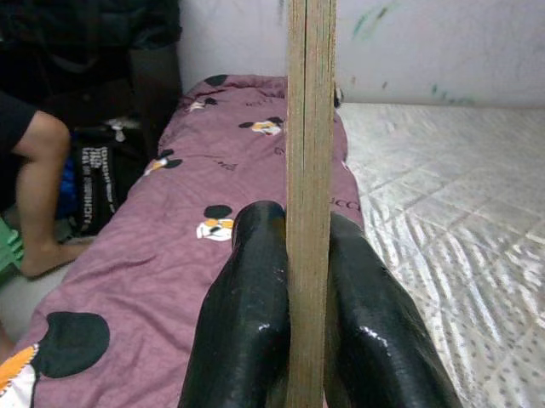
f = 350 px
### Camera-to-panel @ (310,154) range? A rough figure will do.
About 7cm.

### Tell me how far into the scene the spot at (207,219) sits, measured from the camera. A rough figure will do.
About 66cm.

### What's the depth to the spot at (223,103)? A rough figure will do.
About 118cm.

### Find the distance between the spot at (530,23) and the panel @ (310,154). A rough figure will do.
About 150cm.

